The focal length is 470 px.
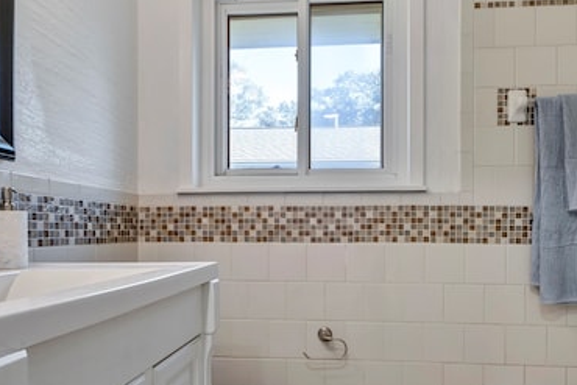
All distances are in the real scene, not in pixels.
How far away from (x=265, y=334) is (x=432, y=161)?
98cm

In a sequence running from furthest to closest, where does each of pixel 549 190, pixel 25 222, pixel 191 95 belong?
pixel 191 95 > pixel 549 190 > pixel 25 222

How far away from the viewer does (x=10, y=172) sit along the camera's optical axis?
50.3 inches

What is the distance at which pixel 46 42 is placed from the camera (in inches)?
56.9

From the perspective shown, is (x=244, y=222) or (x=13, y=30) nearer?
(x=13, y=30)

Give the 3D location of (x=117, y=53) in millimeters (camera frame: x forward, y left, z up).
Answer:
(1890, 655, 528)

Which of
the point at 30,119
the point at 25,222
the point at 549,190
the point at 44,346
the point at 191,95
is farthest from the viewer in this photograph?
the point at 191,95

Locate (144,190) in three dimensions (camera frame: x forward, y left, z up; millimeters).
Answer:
(2033, 612, 0)

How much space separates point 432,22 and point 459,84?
0.89 feet

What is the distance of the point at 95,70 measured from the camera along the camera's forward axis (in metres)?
1.72

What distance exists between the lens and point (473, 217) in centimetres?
182

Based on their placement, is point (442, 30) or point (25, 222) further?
point (442, 30)

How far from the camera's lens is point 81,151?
5.33 ft

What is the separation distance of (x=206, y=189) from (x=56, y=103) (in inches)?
26.0

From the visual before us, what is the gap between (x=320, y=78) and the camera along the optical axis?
207 cm

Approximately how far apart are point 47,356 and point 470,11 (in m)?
1.88

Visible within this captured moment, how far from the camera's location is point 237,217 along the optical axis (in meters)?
1.95

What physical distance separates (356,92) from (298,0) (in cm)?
46

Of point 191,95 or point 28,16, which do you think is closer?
point 28,16

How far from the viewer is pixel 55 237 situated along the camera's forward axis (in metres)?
1.44

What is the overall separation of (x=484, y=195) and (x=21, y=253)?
1.57 metres

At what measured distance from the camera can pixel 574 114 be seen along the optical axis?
1716 millimetres

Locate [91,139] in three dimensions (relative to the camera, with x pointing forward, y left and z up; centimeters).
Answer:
(168, 68, 18)
